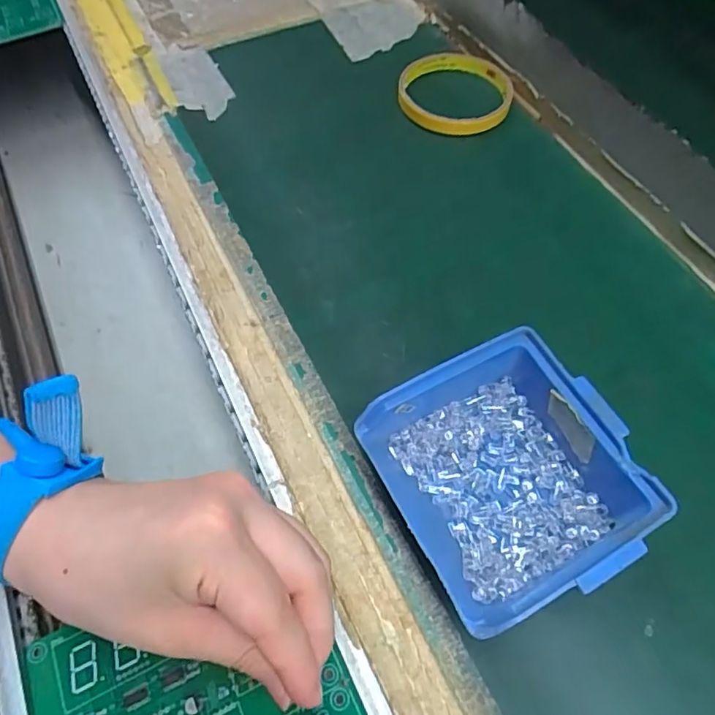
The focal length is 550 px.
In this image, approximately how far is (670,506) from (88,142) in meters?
0.634

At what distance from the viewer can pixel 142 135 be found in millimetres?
393

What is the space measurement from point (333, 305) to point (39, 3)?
18.24 inches

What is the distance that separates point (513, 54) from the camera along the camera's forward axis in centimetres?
39.8

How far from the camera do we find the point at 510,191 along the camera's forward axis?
0.365 meters

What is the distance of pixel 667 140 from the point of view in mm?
308

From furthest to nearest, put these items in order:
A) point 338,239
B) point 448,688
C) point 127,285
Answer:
1. point 127,285
2. point 338,239
3. point 448,688

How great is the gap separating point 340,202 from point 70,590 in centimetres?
26.5

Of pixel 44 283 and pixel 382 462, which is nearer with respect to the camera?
pixel 382 462

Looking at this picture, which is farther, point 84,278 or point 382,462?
point 84,278

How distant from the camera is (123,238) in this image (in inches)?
20.11

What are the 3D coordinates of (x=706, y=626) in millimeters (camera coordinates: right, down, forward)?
(151, 116, 237)

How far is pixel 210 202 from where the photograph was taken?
1.180 ft

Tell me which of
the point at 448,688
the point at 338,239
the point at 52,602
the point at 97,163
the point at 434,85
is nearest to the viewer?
the point at 52,602

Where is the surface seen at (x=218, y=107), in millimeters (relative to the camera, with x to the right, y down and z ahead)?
(-105, -189, 413)

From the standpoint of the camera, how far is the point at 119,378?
43.7 cm

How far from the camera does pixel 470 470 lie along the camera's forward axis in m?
0.265

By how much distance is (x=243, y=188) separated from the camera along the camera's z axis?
1.221ft

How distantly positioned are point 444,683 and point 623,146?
31.4 cm

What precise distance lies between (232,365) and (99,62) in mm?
312

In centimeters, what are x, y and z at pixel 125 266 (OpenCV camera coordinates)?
(-20.8, -8.1, 48.9)

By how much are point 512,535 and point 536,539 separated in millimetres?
11

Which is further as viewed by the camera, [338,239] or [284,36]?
[284,36]
